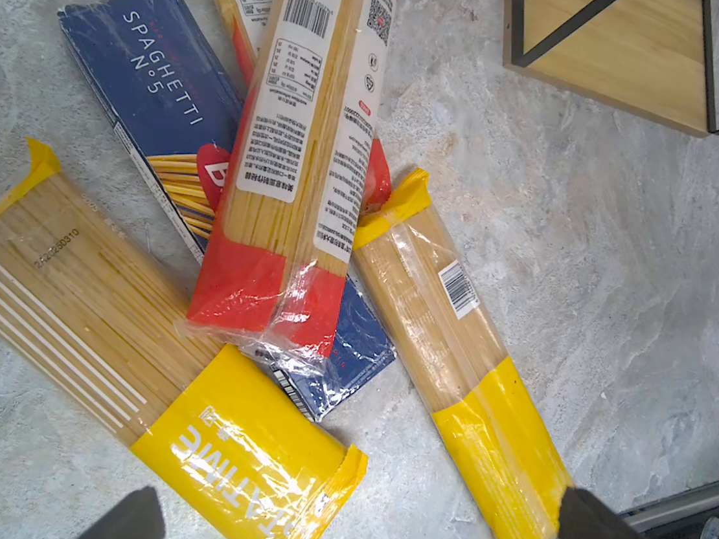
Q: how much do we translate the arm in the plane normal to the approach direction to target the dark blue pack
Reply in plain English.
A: Move 0.121m left and 0.058m up to align with the dark blue pack.
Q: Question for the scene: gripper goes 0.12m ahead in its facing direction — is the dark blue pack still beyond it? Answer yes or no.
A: yes
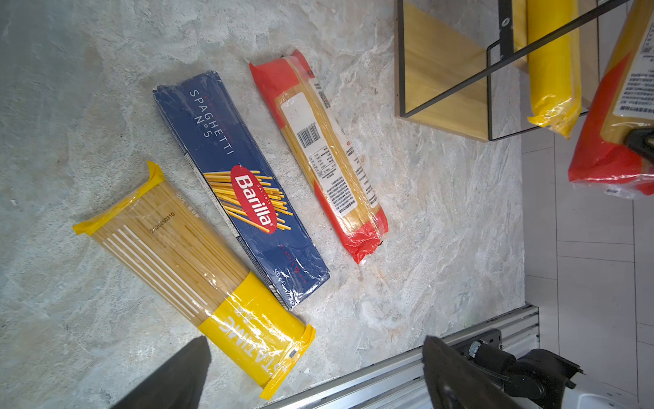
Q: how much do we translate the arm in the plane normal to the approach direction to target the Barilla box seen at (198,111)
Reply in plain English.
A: Move 0.128m left and 0.069m up to align with the Barilla box.
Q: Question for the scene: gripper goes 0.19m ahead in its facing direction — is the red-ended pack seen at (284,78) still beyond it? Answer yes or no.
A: yes
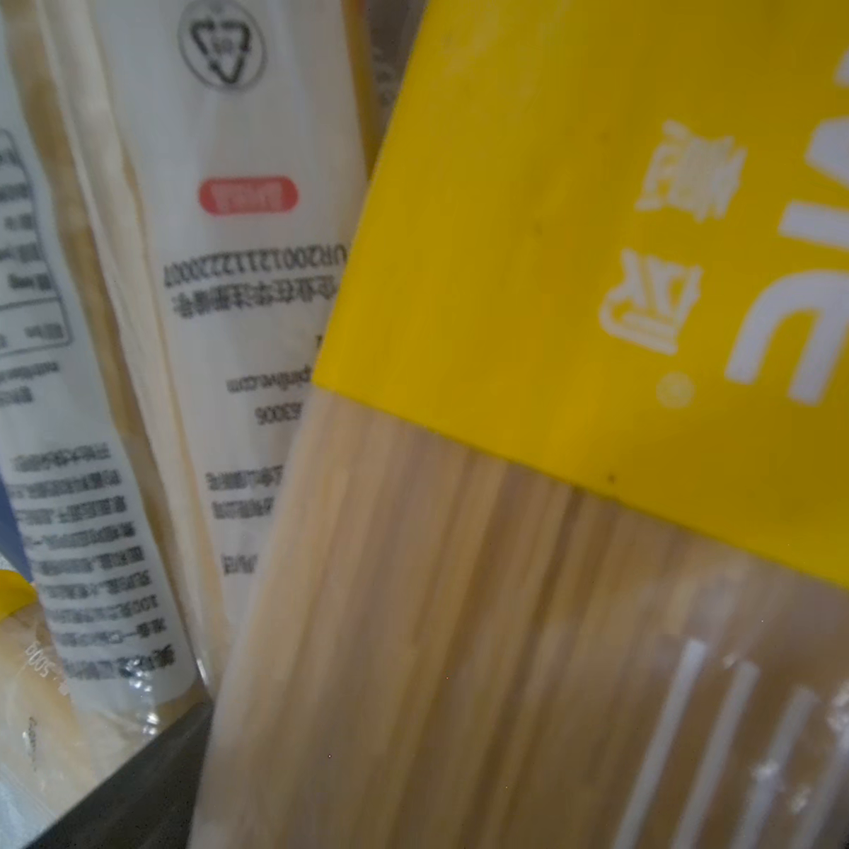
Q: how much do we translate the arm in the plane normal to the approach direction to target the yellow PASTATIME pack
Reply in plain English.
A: Move 0.042m right and 0.091m up to align with the yellow PASTATIME pack.
